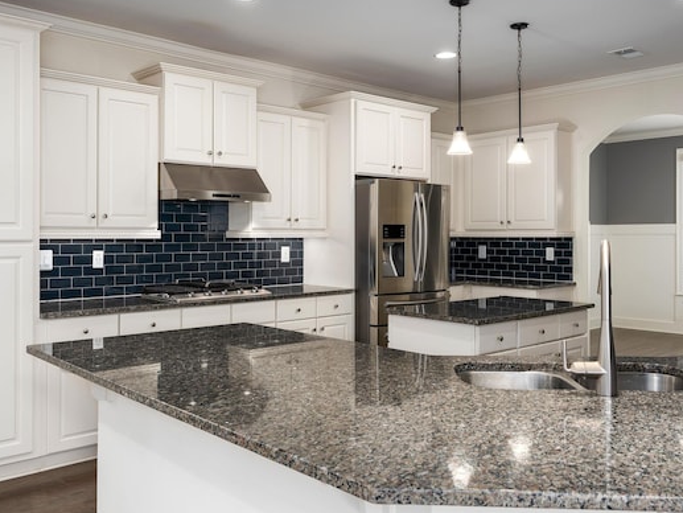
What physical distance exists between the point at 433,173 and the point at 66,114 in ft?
11.3

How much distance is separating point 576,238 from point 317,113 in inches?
102

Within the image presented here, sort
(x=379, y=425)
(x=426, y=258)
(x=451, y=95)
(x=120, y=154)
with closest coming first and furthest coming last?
(x=379, y=425) → (x=120, y=154) → (x=426, y=258) → (x=451, y=95)

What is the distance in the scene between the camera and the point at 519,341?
3.70m

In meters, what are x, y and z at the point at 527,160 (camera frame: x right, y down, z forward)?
(1.14, -0.59, 4.02)

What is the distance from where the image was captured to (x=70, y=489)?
11.0 feet

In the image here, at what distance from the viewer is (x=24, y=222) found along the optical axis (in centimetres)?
341

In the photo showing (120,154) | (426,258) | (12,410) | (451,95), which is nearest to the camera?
(12,410)

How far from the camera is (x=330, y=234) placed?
17.3 feet

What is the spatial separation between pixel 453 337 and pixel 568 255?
2.90m

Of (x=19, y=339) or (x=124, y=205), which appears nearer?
(x=19, y=339)

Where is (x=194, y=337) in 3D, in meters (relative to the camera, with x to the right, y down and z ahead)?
(-0.59, 0.33, 2.64)

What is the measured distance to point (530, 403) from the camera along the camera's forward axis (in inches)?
65.2

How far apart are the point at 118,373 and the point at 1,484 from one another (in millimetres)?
2001

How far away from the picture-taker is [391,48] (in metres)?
4.74

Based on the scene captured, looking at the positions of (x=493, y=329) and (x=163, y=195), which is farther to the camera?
(x=163, y=195)

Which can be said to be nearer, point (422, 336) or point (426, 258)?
point (422, 336)

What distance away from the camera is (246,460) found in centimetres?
177

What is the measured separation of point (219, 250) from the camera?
4937 millimetres

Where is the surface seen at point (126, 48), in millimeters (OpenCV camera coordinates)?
(-1456, -1407, 4377)

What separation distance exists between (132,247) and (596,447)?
145 inches

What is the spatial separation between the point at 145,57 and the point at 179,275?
5.04ft

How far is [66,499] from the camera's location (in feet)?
10.6
